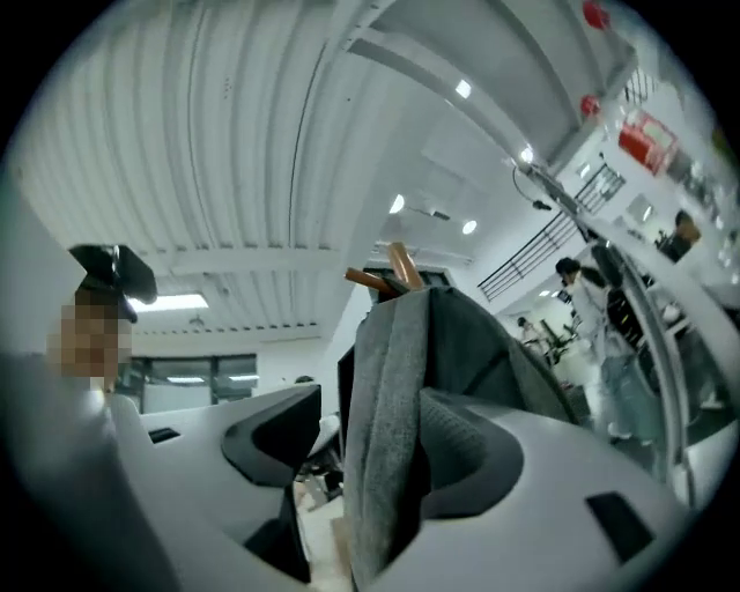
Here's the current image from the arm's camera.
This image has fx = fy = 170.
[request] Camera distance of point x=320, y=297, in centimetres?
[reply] 243.0
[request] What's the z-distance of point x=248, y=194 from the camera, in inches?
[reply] 41.4
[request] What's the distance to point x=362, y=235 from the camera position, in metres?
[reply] 1.439
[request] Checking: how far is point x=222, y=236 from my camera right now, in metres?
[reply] 1.235
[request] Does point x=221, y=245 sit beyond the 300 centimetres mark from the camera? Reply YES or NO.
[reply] NO.
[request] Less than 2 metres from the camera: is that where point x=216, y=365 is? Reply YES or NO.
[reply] NO.
